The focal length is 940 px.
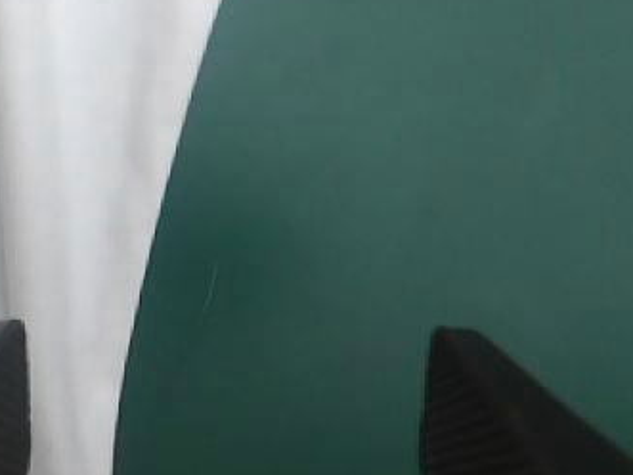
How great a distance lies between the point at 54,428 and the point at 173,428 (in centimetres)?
2.9

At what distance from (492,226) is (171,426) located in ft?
0.31

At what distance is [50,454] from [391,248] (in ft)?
0.32

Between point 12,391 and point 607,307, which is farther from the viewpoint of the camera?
point 607,307

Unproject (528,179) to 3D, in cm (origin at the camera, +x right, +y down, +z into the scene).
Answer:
(5.4, -1.5, 24.9)

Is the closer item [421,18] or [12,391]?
[12,391]

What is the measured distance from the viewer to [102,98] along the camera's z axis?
22.4cm

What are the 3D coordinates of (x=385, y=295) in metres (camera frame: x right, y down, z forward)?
(0.017, 0.015, 0.246)

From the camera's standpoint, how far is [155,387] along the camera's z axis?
0.24m

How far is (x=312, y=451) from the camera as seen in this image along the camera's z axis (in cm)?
24.7

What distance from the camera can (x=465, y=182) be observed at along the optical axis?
24.6cm

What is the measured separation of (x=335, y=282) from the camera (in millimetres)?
243

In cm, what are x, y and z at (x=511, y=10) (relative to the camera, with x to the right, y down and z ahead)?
(4.9, -5.8, 24.3)

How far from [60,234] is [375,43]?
9.2 cm

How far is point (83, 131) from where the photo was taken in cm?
22.4

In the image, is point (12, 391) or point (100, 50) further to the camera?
point (100, 50)

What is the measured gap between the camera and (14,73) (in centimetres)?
21.8

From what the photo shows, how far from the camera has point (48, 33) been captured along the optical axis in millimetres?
218

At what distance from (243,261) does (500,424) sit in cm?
14.4

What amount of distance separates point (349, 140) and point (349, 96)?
0.01 meters

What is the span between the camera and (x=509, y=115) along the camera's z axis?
24.6 cm
